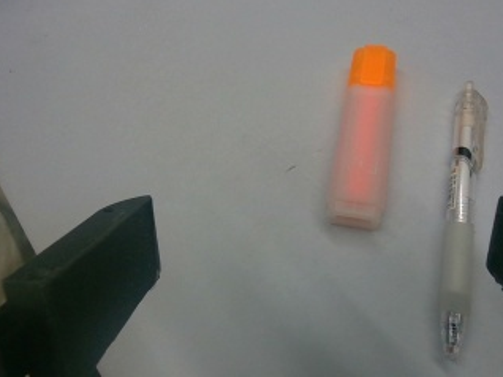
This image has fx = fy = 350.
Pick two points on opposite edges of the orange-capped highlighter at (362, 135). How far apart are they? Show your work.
Actual size ≈ 2.5 cm
Edges: (340, 132), (390, 139)
Size in the image = sqrt((390 - 340)^2 + (139 - 132)^2) = 50 px
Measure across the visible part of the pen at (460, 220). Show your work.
Actual size ≈ 1.0 cm
Edges: (447, 219), (472, 221)
Size in the image = sqrt((472 - 447)^2 + (221 - 219)^2) = 25 px
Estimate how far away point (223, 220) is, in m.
0.17
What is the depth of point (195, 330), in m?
0.14
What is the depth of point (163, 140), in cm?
19.6
